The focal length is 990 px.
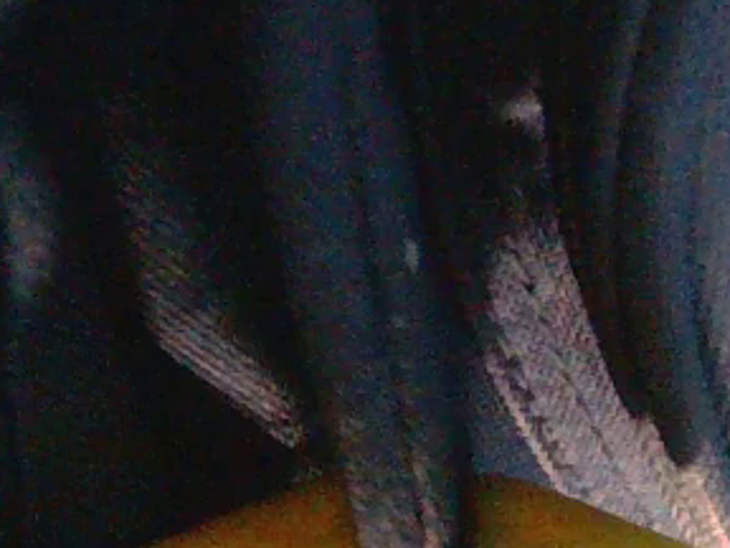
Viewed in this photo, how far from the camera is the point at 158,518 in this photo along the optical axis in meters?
0.09

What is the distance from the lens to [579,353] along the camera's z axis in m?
0.10

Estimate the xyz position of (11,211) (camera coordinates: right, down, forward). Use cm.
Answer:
(-2.8, -0.5, 7.9)

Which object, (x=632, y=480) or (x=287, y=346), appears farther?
(x=632, y=480)

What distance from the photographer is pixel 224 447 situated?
0.290 feet

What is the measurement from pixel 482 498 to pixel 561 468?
0.02 meters

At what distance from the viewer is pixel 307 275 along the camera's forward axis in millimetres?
76

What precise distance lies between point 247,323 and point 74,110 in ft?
0.07

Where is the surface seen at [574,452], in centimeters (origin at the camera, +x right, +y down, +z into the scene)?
(2.1, 1.8, 9.9)

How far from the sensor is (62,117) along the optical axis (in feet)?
0.26

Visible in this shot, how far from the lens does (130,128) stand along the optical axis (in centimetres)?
7.9

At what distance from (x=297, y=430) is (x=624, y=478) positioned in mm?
37

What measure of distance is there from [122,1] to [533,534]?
0.05m

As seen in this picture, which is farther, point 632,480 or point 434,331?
point 632,480

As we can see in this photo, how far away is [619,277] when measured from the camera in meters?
0.09

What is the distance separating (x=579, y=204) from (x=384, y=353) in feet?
0.08

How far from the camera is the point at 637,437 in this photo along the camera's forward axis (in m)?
0.10

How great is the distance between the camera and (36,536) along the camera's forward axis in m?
0.08

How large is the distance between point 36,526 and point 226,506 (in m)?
0.02

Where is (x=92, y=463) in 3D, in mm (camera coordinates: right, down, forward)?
(-23, 16, 86)
